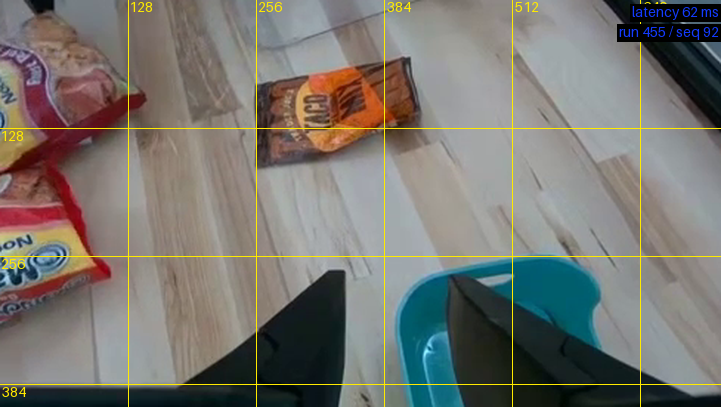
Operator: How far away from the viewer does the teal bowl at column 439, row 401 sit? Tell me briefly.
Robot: Close to 267 millimeters.
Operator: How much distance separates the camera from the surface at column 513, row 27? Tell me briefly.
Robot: About 403 millimeters from the camera.
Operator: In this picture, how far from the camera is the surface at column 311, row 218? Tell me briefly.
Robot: 327 millimeters, roughly.
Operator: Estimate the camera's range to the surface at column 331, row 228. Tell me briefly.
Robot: 322 millimeters, roughly.
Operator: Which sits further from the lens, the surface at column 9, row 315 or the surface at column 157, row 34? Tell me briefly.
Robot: the surface at column 157, row 34
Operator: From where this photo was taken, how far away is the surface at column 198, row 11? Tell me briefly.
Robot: Roughly 428 millimeters.
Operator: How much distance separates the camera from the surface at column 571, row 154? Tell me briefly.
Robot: That's 343 millimeters.
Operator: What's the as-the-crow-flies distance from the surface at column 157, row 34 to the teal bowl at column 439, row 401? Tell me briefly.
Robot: About 371 millimeters apart.
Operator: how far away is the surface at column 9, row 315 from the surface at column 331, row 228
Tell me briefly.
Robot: Estimated: 202 millimeters.
